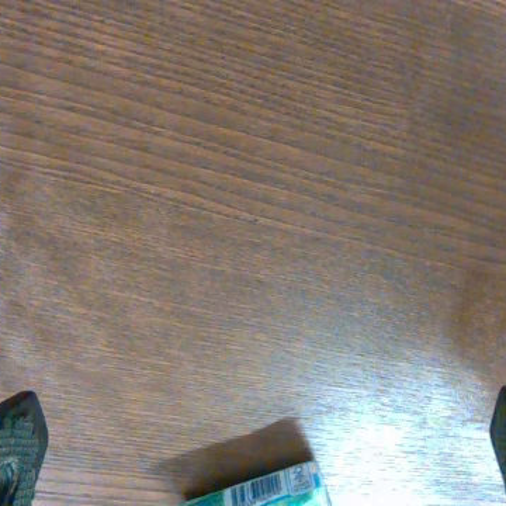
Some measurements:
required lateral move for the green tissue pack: right
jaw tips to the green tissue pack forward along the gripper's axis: 0.08m
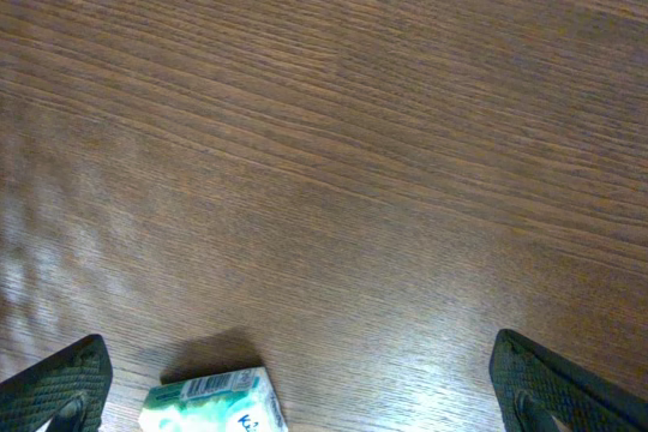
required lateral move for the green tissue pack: left
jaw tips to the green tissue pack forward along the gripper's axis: 0.07m
